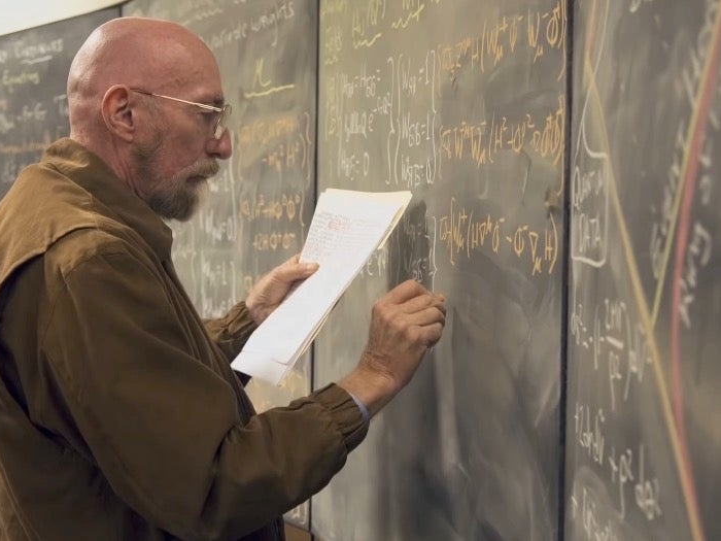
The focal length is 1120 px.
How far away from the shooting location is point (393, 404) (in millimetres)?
2127

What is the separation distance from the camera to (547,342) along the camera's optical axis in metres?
1.62

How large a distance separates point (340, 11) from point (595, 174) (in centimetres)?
103

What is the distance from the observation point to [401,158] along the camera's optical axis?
2078 mm

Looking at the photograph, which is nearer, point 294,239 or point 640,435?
point 640,435

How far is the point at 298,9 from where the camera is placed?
2.57m

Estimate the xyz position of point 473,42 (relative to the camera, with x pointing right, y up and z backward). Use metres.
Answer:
(0.18, 0.37, -1.83)

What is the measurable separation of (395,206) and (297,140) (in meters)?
0.76

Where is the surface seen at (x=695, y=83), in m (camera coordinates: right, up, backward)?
(0.36, 0.20, -1.20)

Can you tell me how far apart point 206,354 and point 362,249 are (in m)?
0.33

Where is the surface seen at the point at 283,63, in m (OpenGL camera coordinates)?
(-0.18, 0.48, -2.63)

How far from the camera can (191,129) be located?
67.1 inches

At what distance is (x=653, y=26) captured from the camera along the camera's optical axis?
132 centimetres

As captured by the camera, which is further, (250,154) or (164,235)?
(250,154)

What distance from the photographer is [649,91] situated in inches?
52.0

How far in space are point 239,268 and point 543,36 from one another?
1.35m

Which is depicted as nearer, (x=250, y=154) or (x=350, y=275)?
(x=350, y=275)

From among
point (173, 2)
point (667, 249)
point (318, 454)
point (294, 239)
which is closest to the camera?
point (667, 249)

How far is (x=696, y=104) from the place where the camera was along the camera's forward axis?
47.2 inches

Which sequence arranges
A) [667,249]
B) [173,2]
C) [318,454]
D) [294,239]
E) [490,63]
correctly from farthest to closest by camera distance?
[173,2], [294,239], [490,63], [318,454], [667,249]

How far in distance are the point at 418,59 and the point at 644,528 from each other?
1.00 metres

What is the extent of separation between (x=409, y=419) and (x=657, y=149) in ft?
3.02

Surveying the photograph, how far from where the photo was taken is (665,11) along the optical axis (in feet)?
4.20
